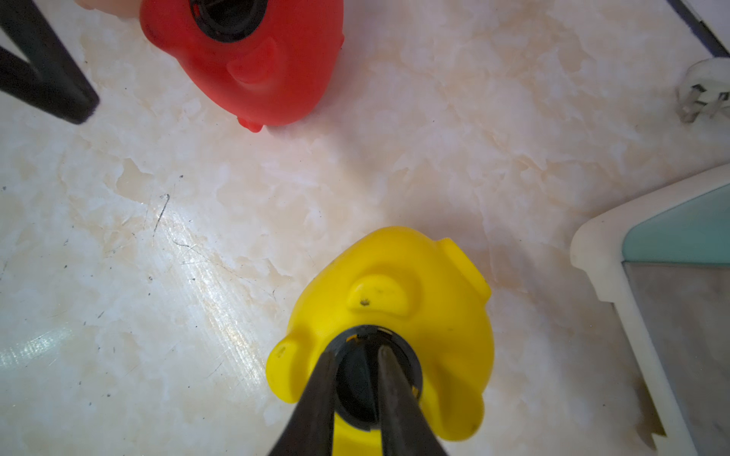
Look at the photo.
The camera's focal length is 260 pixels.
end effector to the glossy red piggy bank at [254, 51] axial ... 9.1 centimetres
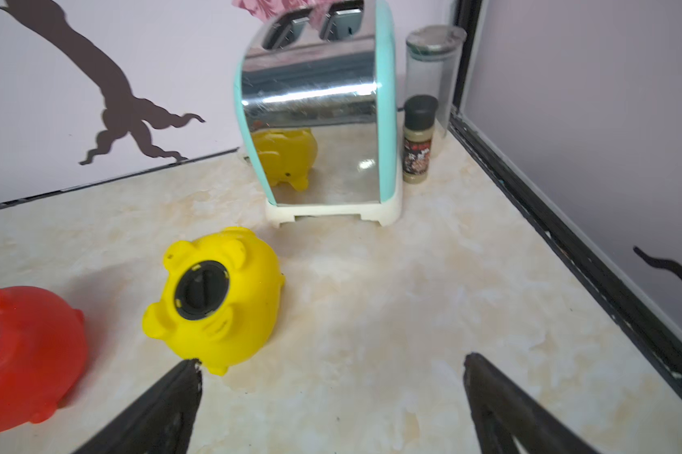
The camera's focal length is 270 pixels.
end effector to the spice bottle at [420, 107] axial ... 29.8 centimetres
